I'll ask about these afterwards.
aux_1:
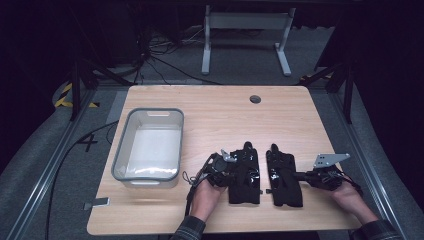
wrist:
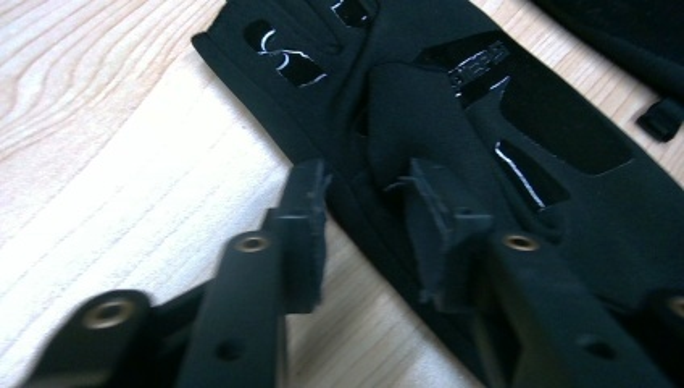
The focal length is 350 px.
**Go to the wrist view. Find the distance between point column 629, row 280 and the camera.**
Roughly 4.1 inches.

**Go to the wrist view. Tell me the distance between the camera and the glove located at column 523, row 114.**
About 4.9 inches from the camera.

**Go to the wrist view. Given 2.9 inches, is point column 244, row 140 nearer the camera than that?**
no

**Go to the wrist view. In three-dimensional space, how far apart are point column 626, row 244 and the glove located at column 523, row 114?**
approx 2.1 inches

